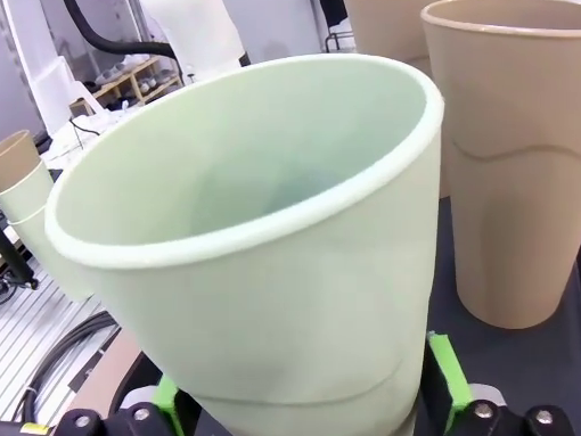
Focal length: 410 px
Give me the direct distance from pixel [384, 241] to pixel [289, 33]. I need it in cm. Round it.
approx 417 centimeters
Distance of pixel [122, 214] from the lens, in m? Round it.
Close to 0.10 meters.
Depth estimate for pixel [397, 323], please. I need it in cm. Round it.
7 centimeters.
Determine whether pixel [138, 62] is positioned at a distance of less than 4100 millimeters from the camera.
yes
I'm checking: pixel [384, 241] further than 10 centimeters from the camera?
no
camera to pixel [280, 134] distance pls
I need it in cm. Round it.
That's 12 centimeters.
